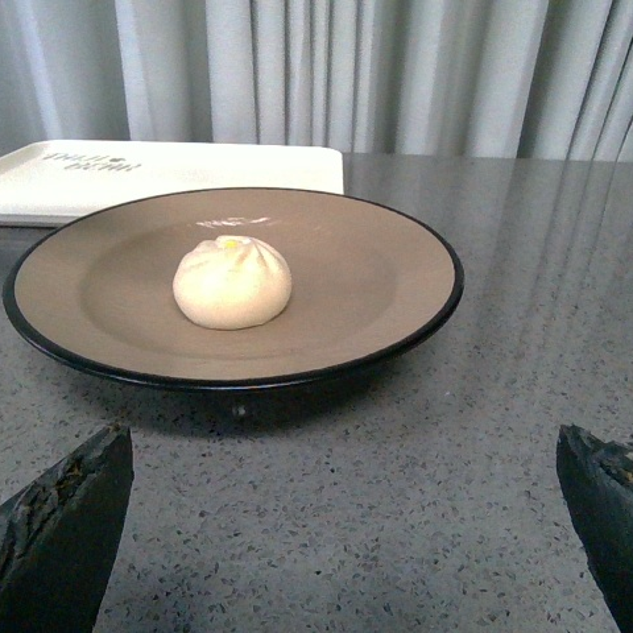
Along the approach axis only, how far from the fingertips to the plate at pixel (376, 276)?
19.1 cm

How far laterally do the gripper fingers have to travel to be aligned with the plate at pixel (376, 276)?
right 3.9 cm

